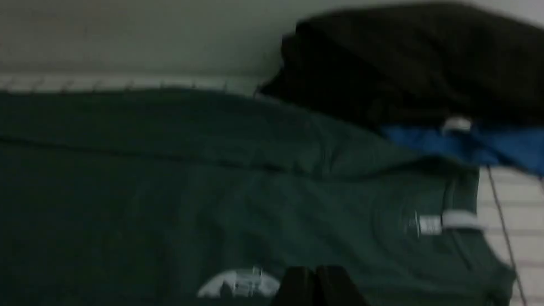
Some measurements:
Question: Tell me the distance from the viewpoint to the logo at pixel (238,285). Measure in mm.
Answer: approx. 478 millimetres

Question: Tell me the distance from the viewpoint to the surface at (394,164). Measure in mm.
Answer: approx. 617 millimetres

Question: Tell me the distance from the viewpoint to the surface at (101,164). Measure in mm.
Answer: approx. 675 millimetres

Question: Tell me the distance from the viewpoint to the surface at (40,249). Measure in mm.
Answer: approx. 545 millimetres

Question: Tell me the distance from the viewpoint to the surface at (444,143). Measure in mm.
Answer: approx. 661 millimetres

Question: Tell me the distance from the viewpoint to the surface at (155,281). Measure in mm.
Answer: approx. 492 millimetres

